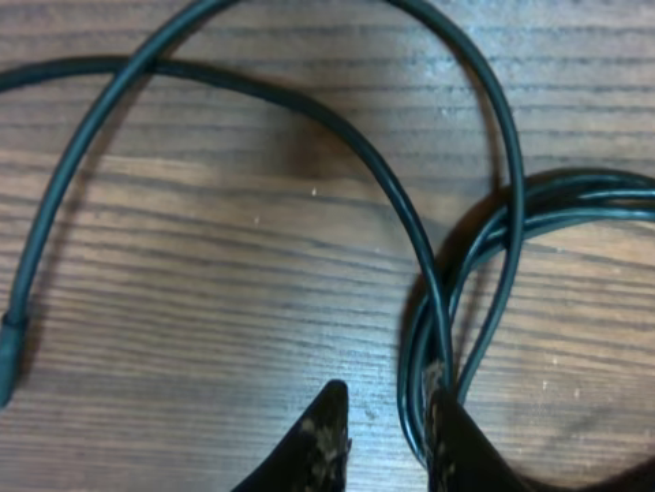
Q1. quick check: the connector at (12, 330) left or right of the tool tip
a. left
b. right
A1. a

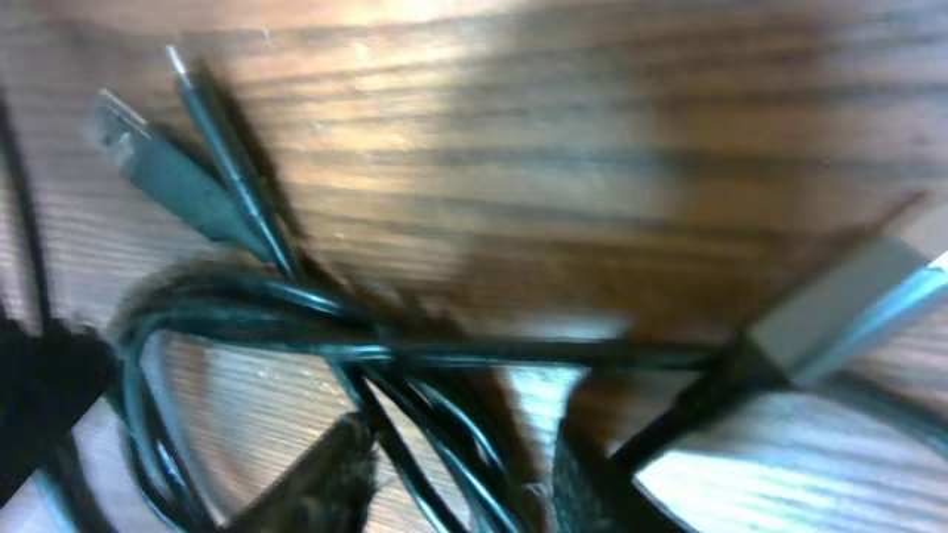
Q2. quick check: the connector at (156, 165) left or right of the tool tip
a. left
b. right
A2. a

